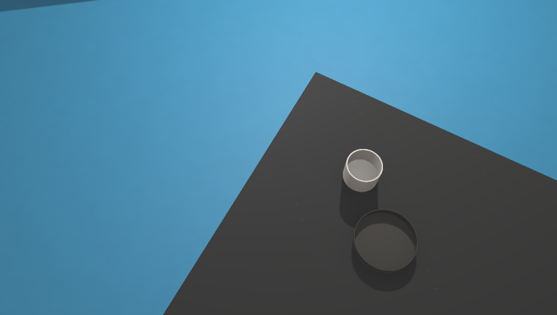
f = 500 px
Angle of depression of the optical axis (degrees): 63
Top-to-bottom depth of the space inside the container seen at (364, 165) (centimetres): 4.5
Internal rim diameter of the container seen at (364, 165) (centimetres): 7.3
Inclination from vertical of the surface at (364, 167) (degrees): 90
